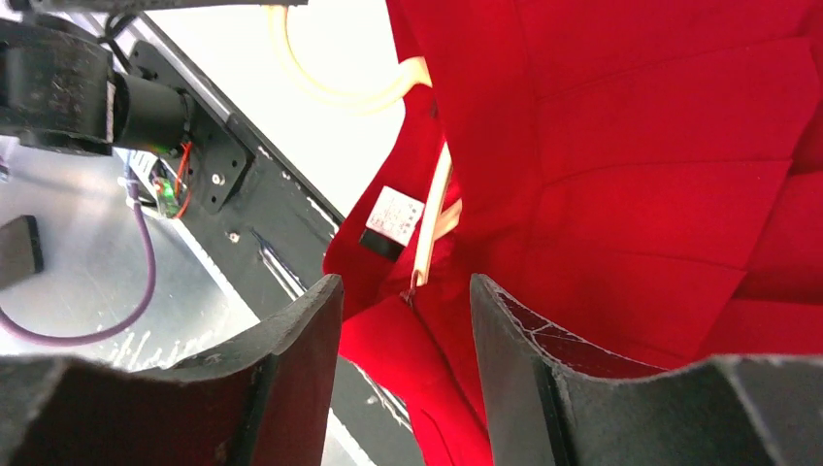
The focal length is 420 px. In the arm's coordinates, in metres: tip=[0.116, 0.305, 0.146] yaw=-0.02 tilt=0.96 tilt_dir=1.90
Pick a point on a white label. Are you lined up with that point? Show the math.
White label: pixel (395, 215)
Going straight down, the gripper lands at: (478, 264)
Offset right in the image ≈ -0.069 m
Offset up in the image ≈ 0.030 m
Image right, in the arm's axes = (cos(yaw), sin(yaw)) = (cos(-0.02), sin(-0.02)) = (1.000, -0.020)
Image up, in the arm's axes = (-sin(yaw), cos(yaw)) = (0.020, 1.000)
Move = offset right × image right + offset up × image up = -0.069 × (1.000, -0.020) + 0.030 × (0.020, 1.000) = (-0.068, 0.031) m
Goal = tip + move = (0.116, 0.305) + (-0.068, 0.031) = (0.048, 0.336) m
Distance to move = √((-0.068)² + 0.031²) = 0.075 m
Lined up (within 0.02 m)? 0.075 ≥ 0.02, so no
